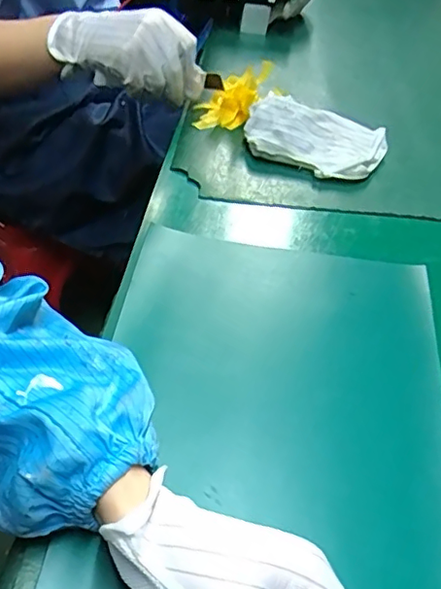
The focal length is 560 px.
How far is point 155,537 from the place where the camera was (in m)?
0.231

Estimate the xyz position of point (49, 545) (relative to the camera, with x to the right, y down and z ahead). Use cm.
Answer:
(-9.1, 13.3, 27.6)

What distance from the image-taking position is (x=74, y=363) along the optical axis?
302 millimetres

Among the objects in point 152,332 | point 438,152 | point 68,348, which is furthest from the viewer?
point 438,152

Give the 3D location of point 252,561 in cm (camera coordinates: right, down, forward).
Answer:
(1.3, 11.1, 22.3)

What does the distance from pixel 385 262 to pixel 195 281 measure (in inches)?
6.24

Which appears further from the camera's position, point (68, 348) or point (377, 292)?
point (377, 292)

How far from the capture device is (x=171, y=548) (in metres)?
0.226

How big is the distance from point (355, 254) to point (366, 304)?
0.061 m

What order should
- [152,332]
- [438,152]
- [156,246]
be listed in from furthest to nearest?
[438,152] → [156,246] → [152,332]

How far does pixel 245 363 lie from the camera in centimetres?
41.0

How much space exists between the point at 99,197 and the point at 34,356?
1.696ft

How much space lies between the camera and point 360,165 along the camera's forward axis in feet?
1.824

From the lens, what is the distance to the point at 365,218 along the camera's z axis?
1.727 ft

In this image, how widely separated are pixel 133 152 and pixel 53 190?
4.85 inches

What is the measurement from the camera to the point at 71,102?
790 millimetres

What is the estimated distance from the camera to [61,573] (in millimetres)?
268

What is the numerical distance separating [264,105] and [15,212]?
404mm

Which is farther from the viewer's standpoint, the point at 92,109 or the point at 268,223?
the point at 92,109

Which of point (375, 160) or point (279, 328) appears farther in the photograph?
point (375, 160)

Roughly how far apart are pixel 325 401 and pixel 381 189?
26.6 cm

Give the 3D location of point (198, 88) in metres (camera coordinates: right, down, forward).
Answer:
(-0.026, -0.215, 0.622)

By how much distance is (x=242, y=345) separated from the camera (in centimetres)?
41.8
